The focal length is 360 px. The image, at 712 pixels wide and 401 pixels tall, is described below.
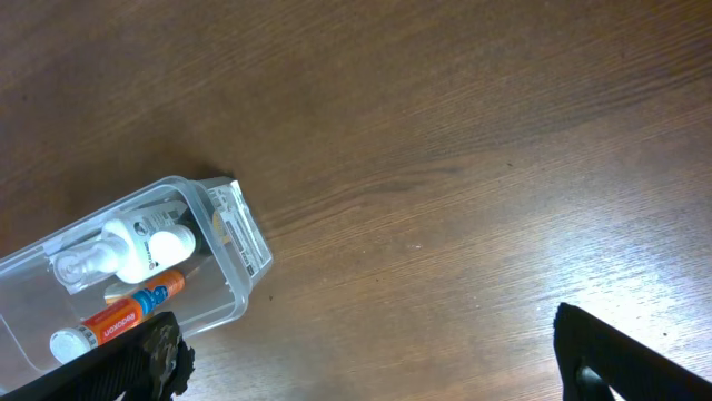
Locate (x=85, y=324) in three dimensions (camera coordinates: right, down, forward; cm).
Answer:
(-22.8, 10.7, 30.4)

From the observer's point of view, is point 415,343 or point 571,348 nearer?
point 571,348

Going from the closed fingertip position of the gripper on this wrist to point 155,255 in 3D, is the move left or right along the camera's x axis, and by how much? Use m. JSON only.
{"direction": "left", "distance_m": 0.159}

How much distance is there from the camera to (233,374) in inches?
17.52

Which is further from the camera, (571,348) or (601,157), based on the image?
(601,157)

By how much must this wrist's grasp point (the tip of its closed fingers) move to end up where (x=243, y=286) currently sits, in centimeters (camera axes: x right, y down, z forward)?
(-9.4, 4.0, 21.5)

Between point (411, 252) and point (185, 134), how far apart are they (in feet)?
0.896

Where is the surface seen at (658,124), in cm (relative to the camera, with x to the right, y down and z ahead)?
(26.9, -6.6, 31.4)

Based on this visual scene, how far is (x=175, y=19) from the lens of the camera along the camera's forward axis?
1.204ft

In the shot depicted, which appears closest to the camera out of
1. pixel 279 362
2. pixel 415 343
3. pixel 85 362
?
pixel 85 362

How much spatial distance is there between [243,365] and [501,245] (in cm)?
33.3

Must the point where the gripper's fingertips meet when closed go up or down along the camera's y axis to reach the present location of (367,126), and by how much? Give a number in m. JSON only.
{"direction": "up", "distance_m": 0.106}

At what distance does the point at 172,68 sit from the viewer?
0.378 meters

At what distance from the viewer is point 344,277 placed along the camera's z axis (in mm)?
393

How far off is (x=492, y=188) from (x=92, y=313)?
0.509 meters

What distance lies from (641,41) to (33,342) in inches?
27.73

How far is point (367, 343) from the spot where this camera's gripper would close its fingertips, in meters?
0.335

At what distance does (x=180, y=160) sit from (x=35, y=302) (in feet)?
0.920

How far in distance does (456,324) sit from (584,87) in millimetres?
260

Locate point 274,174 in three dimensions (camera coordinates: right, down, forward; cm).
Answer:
(-8.3, -2.6, 38.2)

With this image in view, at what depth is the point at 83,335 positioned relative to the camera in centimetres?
29.4

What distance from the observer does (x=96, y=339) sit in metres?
0.302

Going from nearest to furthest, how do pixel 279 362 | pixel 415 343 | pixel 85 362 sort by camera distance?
pixel 85 362 < pixel 415 343 < pixel 279 362

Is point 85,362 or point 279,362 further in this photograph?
point 279,362

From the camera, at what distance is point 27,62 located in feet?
1.334

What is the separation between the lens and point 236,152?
384mm

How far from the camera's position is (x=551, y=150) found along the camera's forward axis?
1.093 feet
